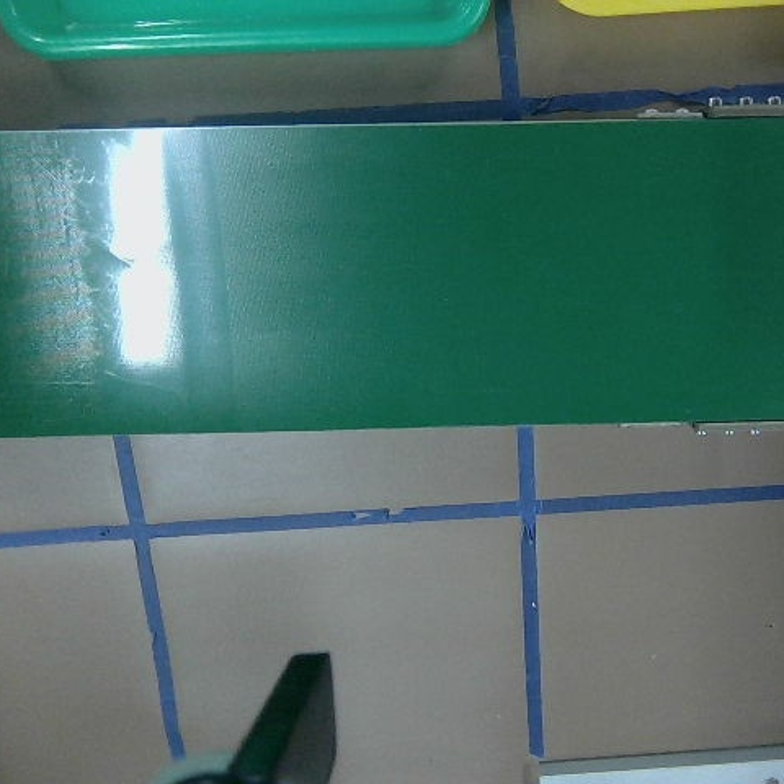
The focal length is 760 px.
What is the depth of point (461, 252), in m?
0.372
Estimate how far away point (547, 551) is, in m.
0.490
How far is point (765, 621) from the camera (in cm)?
50.7
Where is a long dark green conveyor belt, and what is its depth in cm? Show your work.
Position in the image: (600, 270)
Edge pixels: (418, 125), (423, 426)
Size in the image = √((423 − 418)² + (426 − 125)²) = 301 px
Real size ≈ 14.6 cm
Distance from the camera = focal length × real size / size in the image = 760 × 14.6 / 301 = 36.9 cm
